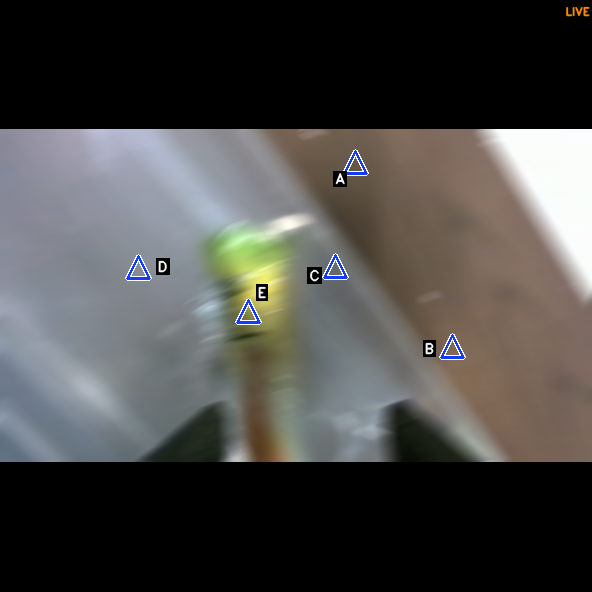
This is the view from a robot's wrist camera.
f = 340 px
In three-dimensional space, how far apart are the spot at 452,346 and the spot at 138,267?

245 millimetres

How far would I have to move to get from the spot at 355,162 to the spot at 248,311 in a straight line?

148 millimetres

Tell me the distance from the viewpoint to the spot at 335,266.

249 millimetres

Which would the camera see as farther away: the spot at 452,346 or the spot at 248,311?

The spot at 452,346

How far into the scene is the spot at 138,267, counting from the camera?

201 millimetres

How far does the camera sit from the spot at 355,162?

266 millimetres

